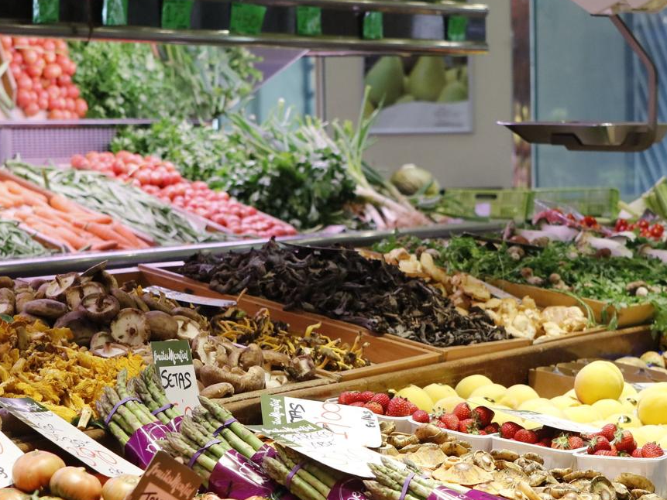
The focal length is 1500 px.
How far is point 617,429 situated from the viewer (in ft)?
11.7

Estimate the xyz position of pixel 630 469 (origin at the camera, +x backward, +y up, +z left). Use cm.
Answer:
(-331, -49, -66)

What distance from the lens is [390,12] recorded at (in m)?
5.78

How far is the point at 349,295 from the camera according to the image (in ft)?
15.3

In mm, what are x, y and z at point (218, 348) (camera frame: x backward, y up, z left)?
(-3920, -259, 302)

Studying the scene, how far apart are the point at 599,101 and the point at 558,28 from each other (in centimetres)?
68

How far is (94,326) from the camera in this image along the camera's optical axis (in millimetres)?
4040

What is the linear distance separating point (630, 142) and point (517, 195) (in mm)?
2494

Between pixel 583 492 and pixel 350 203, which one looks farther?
pixel 350 203

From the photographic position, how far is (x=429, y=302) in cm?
471

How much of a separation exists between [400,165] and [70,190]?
5.94 meters

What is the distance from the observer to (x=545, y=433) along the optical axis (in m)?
3.59

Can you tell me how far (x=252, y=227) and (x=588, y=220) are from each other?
1465 mm

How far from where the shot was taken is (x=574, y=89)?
38.1 feet

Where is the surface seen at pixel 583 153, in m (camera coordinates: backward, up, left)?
(-11.81, 0.76, -1.98)

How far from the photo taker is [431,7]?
5953 mm

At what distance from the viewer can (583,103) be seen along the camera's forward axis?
38.1 ft

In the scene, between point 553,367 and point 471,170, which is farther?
point 471,170

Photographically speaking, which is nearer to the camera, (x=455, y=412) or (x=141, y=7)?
(x=455, y=412)

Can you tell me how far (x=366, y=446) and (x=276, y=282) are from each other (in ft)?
4.98

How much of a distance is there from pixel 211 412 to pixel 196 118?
430 cm

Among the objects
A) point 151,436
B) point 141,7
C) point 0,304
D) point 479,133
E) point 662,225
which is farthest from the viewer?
point 479,133

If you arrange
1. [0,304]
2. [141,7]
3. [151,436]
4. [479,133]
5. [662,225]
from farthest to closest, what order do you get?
[479,133] > [662,225] > [141,7] > [0,304] > [151,436]
